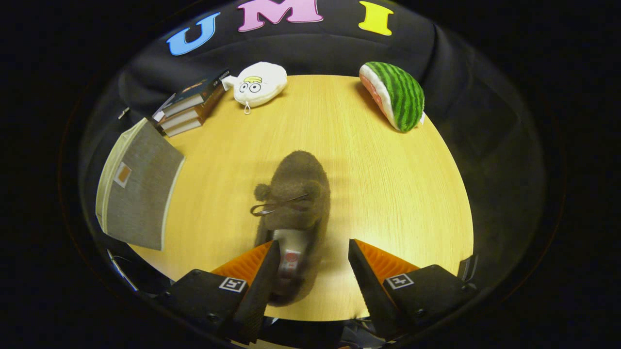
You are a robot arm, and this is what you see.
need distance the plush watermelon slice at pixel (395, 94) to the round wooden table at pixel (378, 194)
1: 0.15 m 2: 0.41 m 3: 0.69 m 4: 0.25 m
4
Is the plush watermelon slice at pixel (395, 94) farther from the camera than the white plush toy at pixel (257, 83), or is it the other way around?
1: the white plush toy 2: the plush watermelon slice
1
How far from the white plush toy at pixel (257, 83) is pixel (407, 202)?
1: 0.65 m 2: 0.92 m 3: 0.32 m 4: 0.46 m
4
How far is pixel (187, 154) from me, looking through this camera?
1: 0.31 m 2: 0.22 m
1
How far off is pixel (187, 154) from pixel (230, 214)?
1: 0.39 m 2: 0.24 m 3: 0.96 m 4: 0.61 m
2
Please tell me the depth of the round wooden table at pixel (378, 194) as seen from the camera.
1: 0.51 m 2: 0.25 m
2
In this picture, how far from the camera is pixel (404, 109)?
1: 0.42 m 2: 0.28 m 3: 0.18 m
2
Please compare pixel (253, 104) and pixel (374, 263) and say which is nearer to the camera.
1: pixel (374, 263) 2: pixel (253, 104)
1
